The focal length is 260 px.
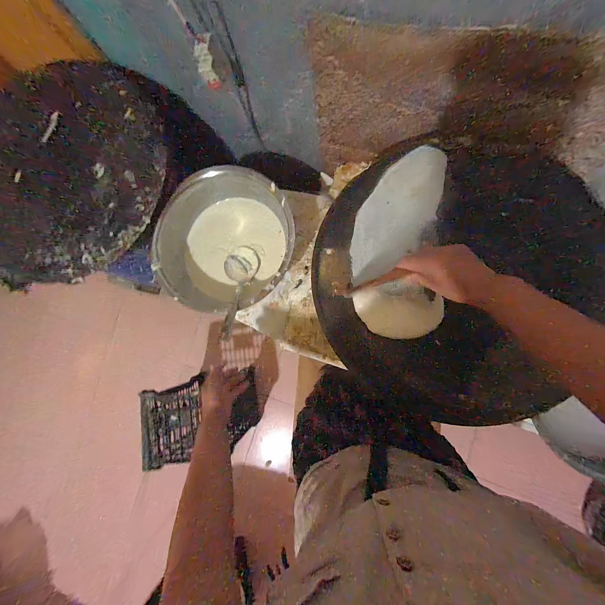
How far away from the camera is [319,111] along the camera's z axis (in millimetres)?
672

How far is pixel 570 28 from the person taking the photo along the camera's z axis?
0.39 meters

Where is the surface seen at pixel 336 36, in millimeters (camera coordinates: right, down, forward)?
(67, -525, 510)

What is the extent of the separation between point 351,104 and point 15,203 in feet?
2.21

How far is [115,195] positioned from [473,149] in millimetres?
810

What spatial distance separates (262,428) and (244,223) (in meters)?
0.93

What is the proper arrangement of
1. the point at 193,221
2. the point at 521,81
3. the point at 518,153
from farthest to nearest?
the point at 193,221 → the point at 518,153 → the point at 521,81

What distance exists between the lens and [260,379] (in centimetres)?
125.2

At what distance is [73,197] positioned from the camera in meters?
0.50

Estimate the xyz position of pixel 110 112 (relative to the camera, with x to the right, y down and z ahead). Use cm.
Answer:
(-42.1, -41.7, 56.6)

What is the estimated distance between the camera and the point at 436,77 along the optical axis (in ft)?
1.71

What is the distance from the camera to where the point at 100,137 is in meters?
0.56

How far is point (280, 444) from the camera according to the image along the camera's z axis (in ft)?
3.94

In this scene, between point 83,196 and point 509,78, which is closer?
point 509,78

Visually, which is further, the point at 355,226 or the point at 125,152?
the point at 125,152

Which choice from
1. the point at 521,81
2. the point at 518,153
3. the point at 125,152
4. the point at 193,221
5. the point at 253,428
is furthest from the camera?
the point at 253,428

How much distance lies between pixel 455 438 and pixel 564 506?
0.21 meters

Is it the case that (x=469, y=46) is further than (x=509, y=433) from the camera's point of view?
No

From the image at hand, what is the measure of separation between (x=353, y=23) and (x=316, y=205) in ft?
1.34

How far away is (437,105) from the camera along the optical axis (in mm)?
553

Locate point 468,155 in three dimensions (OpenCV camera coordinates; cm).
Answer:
(37.1, -32.7, 57.7)

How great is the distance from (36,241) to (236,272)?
420 millimetres

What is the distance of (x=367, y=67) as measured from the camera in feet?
1.78
